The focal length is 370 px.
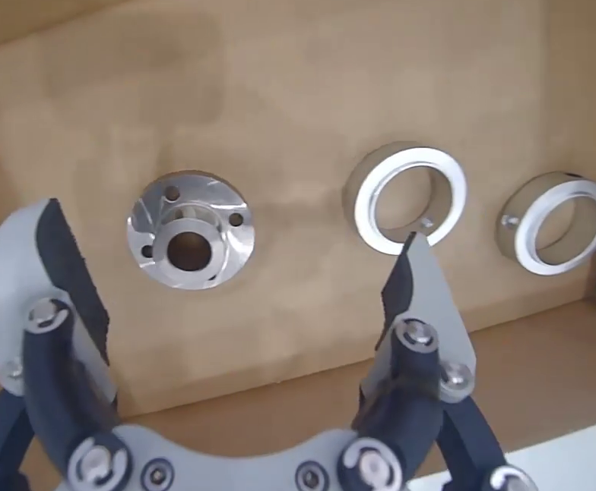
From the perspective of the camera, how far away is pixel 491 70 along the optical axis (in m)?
0.158

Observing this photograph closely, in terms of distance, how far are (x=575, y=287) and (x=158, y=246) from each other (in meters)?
0.226

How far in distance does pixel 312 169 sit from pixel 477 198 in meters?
0.081

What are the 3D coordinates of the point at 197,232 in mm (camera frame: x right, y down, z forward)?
(-43, -5, 152)

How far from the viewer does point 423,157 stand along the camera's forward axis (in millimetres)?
156

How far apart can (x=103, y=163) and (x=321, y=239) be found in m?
0.105

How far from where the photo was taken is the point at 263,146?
153 millimetres

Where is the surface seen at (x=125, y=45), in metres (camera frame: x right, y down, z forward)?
(-0.065, -0.076, 0.124)

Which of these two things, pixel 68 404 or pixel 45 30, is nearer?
pixel 68 404

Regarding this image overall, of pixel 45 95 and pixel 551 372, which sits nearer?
pixel 45 95

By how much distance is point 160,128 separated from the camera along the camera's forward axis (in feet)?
0.461

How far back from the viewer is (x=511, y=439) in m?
0.179

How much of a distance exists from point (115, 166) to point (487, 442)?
151mm

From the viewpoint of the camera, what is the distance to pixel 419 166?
6.21 inches

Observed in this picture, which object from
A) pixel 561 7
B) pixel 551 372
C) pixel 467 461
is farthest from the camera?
pixel 551 372

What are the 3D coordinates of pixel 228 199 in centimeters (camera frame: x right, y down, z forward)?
(-3.0, -2.0, 15.4)

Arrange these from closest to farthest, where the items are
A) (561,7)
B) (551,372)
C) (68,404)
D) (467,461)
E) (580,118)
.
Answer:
(68,404)
(467,461)
(561,7)
(580,118)
(551,372)

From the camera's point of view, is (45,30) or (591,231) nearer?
(45,30)

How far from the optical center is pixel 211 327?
0.621 ft

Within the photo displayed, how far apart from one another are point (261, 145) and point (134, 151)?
0.054 m

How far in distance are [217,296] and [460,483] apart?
126mm

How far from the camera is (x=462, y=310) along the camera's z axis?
215 millimetres

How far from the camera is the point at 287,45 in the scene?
0.137m
